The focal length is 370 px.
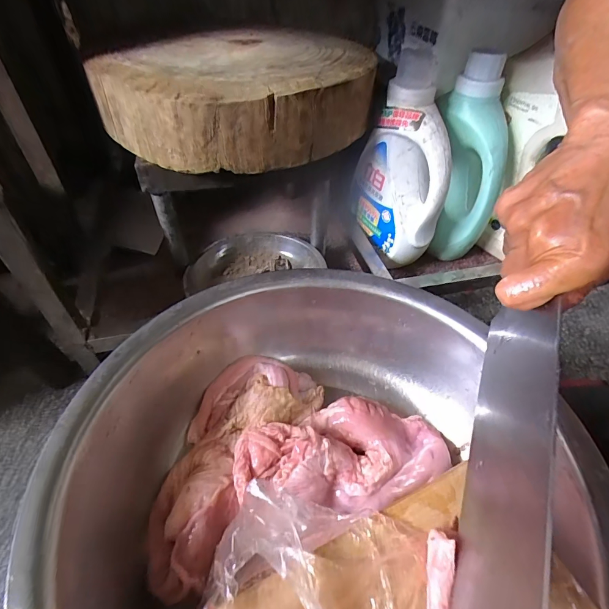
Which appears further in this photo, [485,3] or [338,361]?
[485,3]

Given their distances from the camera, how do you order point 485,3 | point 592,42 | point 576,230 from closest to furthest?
point 576,230
point 592,42
point 485,3

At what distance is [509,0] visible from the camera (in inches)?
21.22

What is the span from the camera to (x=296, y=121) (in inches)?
16.11

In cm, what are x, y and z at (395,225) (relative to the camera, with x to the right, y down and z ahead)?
(13.6, -11.7, 55.0)

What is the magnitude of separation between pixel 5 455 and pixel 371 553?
0.407 metres

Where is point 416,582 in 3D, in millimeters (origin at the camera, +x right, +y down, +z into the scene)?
(67, 167, 221)

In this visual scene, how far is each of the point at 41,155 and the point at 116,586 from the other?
499 mm

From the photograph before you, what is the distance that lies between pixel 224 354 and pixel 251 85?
324mm

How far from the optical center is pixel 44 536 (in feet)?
0.841

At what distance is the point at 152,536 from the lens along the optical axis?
0.327 m

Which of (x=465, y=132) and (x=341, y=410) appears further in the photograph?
(x=465, y=132)

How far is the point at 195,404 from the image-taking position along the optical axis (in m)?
0.435

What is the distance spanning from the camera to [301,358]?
1.547ft

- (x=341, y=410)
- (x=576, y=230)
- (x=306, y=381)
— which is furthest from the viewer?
(x=306, y=381)

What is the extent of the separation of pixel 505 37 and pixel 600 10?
351 millimetres

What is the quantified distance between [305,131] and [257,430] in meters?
0.336

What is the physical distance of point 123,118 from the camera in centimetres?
44.1

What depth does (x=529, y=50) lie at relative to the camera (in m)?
0.528

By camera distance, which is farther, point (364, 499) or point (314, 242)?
point (314, 242)

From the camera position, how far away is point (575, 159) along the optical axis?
0.689ft

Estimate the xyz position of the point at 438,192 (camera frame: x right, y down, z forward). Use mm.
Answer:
(178, -148, 489)

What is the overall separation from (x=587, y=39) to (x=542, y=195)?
5.54 inches
